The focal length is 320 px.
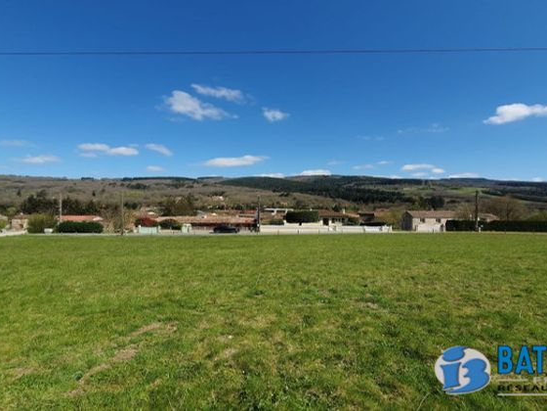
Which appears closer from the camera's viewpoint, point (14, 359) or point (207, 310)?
point (14, 359)

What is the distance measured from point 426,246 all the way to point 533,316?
61.0 feet

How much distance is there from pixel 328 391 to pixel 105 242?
3313 cm

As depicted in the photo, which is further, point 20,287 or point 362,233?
point 362,233

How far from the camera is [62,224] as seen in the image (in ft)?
192

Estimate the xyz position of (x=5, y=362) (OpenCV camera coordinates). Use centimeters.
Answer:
(-395, 233, 499)

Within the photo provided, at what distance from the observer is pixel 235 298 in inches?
332

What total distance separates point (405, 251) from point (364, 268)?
27.7 ft

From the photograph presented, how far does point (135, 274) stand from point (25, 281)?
3304 millimetres

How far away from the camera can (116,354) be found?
5171 millimetres

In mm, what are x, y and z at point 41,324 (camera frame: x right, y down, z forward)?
(-4645, 2405, 6739)

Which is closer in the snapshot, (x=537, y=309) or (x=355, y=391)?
(x=355, y=391)

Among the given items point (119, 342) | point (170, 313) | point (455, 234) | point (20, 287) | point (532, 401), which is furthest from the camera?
point (455, 234)

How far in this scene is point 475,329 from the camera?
5561mm

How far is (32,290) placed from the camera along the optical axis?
995 cm

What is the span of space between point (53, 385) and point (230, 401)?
2.36 meters

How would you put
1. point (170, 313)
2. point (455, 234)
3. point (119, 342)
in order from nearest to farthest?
point (119, 342)
point (170, 313)
point (455, 234)

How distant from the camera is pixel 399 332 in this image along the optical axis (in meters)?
5.60

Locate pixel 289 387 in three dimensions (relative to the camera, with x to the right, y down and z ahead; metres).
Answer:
(0.21, 2.25, 3.92)

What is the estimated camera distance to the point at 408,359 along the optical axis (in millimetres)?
4508

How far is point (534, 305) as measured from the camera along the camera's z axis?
22.7ft

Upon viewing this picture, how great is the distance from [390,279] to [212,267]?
7.46 metres

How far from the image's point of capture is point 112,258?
17.8 meters
